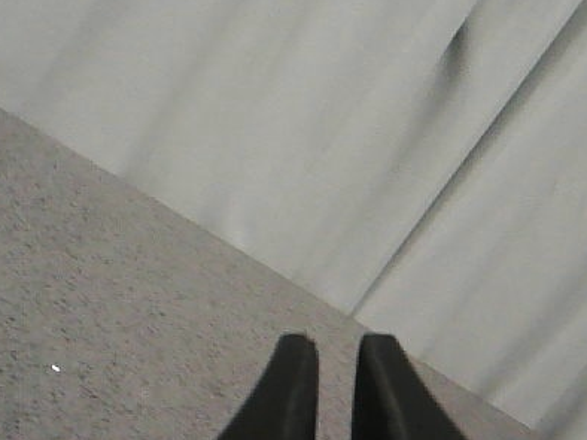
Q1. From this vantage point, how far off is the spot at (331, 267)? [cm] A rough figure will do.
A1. approx. 72 centimeters

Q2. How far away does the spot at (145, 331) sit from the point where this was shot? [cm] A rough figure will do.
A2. approx. 47 centimeters

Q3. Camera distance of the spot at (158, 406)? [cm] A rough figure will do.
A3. approx. 42 centimeters

